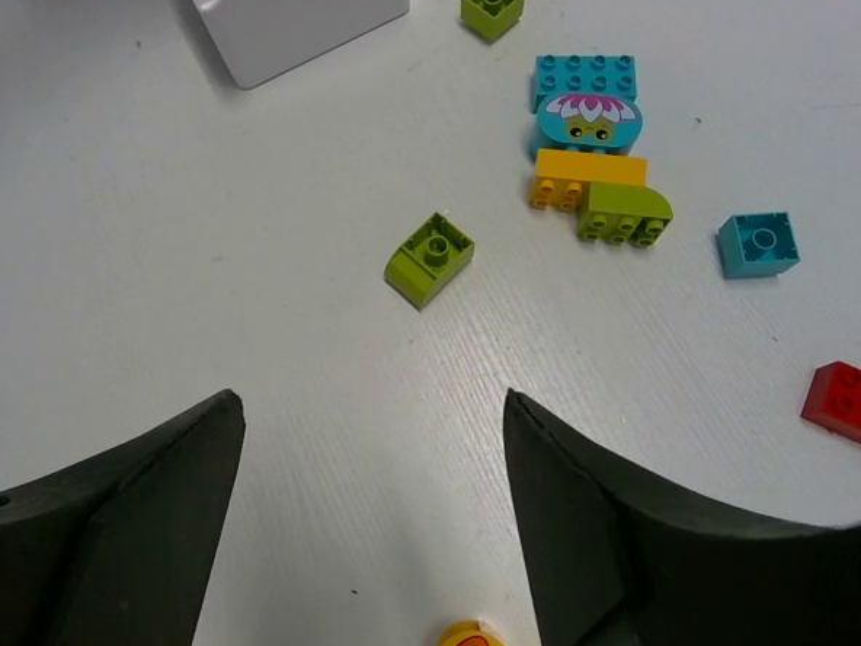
From the camera's view, the lime brick at pixel (429, 258) is not on which side of the red brick at pixel (835, 399): right or left?
Answer:
right
Sliding the red brick at pixel (835, 399) straight sideways out of the frame, which way is the longer trip, left or right?
Answer:
left
To slide the lime brick at pixel (429, 258) away from the orange brick at pixel (588, 178), which way should I push it, left or right, from the camera's view?
Answer:
left
